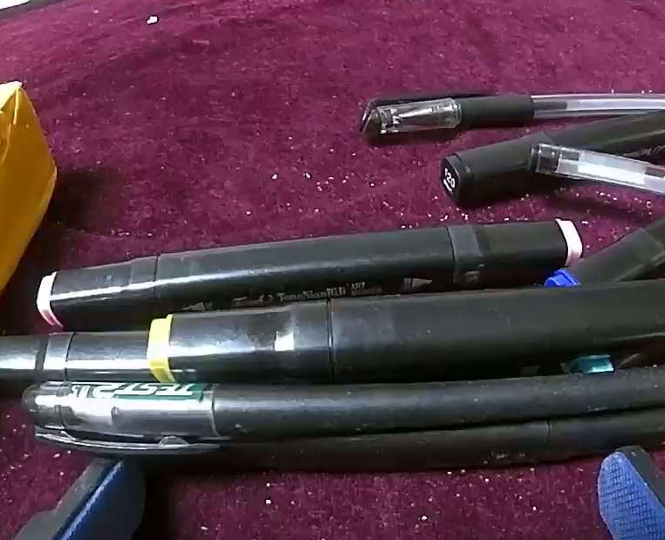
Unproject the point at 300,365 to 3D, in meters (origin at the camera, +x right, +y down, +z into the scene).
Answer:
(-0.006, 0.018, 0.099)

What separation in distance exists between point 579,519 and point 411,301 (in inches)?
2.38

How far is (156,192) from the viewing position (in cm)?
17.1

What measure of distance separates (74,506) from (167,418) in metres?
0.025

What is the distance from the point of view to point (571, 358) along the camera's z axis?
0.336 feet

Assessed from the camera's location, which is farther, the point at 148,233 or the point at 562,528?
the point at 148,233

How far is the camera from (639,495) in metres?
0.082

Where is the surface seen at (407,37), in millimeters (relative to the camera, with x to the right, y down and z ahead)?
(33, -107, 229)

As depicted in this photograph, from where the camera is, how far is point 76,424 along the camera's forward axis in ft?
0.325

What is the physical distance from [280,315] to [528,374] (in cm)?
5.2

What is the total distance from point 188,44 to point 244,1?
0.053 meters

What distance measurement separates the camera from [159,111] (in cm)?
20.1

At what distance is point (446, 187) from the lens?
0.160m

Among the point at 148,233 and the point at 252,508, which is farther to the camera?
the point at 148,233

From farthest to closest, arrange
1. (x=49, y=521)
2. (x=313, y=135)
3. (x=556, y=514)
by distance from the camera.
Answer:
(x=313, y=135) > (x=556, y=514) > (x=49, y=521)

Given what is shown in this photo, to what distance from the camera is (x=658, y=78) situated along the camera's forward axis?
0.682ft

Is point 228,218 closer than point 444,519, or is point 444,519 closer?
point 444,519

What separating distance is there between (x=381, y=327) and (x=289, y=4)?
221 mm

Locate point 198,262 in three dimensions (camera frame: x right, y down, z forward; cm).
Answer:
(-3.3, -0.2, 12.9)

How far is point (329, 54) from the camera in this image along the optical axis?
0.220 meters

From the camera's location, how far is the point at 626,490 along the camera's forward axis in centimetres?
8.7

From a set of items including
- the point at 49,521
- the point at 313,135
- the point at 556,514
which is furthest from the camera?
the point at 313,135

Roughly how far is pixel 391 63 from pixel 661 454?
0.178m
